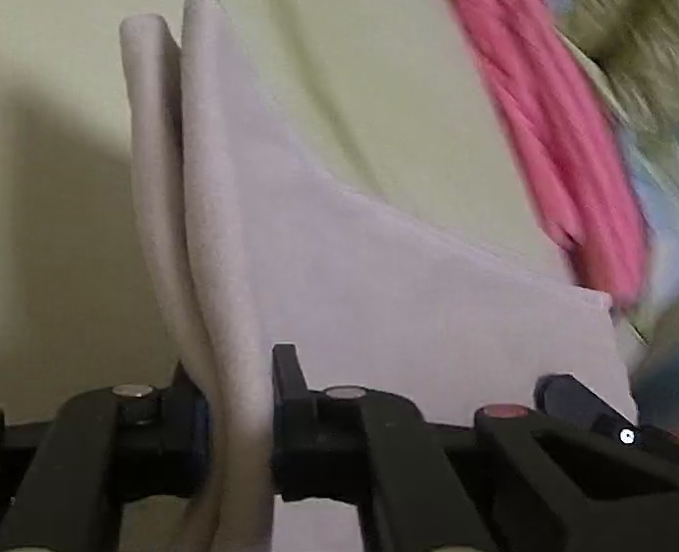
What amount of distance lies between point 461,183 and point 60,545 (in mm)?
598

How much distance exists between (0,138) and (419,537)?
0.232m

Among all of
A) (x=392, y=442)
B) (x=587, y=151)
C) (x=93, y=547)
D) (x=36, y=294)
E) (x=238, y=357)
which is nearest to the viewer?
(x=93, y=547)

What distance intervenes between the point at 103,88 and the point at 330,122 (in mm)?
206

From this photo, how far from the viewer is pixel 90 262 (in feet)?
0.865

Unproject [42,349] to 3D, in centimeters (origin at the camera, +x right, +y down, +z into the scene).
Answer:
(-9.9, 2.7, 23.3)

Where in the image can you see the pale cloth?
(229, 181)

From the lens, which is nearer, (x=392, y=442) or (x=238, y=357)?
(x=392, y=442)

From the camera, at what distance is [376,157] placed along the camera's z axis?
518 mm

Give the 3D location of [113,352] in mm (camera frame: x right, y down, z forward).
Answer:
(-81, 29, 257)

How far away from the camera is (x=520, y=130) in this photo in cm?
81.0

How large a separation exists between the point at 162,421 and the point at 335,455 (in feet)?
0.081

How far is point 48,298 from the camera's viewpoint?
9.53 inches

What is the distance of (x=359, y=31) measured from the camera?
1.912ft

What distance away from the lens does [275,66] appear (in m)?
0.452

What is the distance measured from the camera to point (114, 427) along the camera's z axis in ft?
0.300

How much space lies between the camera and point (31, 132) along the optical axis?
260mm

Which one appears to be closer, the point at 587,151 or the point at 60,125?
the point at 60,125

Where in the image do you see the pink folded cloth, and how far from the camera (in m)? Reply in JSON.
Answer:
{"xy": [553, 101], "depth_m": 0.806}
